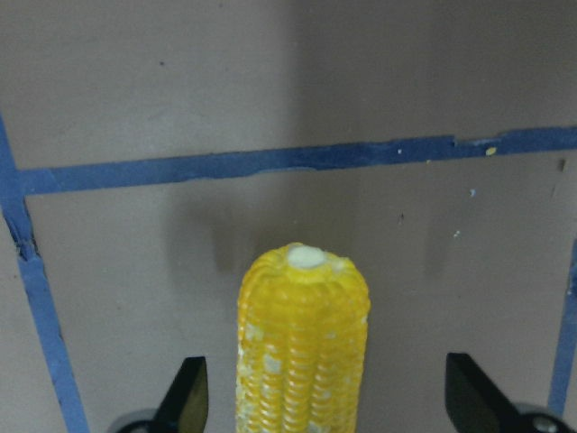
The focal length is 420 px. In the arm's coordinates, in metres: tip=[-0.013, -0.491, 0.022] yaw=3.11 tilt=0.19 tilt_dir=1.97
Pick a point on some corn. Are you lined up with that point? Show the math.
Corn: at (303, 299)
Where the gripper would land: (323, 368)
Error right in the image ≈ -0.009 m
Error up in the image ≈ 0.036 m
Image right, in the arm's axes = (cos(yaw), sin(yaw)) = (cos(3.11), sin(3.11)) = (-1.000, 0.032)
Image up, in the arm's axes = (-sin(yaw), cos(yaw)) = (-0.032, -1.000)
Move = error right × image right + error up × image up = -0.009 × (-1.000, 0.032) + 0.036 × (-0.032, -1.000) = (0.008, -0.036) m
Goal = tip + move = (-0.013, -0.491) + (0.008, -0.036) = (-0.005, -0.527) m
Length of the move = √(0.008² + (-0.036)²) = 0.037 m
Lined up (within 0.02 m)? 0.037 ≥ 0.02, so no
